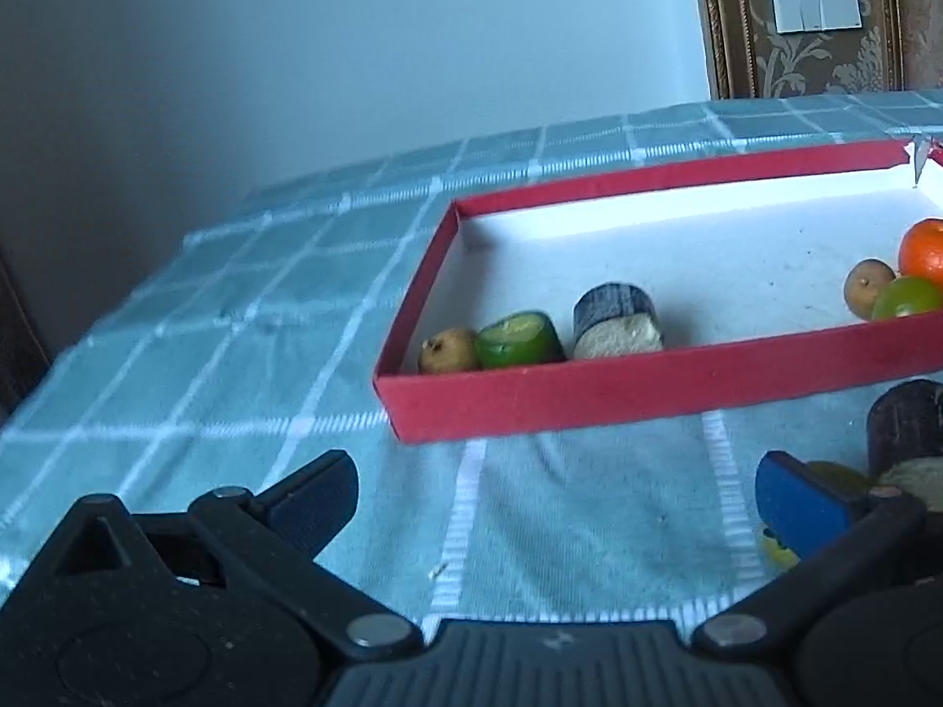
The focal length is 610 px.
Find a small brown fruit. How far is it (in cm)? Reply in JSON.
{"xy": [448, 351], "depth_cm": 23.9}
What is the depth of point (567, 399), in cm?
21.5
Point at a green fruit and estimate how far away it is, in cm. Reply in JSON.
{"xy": [908, 296], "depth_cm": 20.8}
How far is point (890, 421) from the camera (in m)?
0.159
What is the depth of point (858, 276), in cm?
24.2
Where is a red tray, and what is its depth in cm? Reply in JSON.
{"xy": [739, 374], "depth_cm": 20.7}
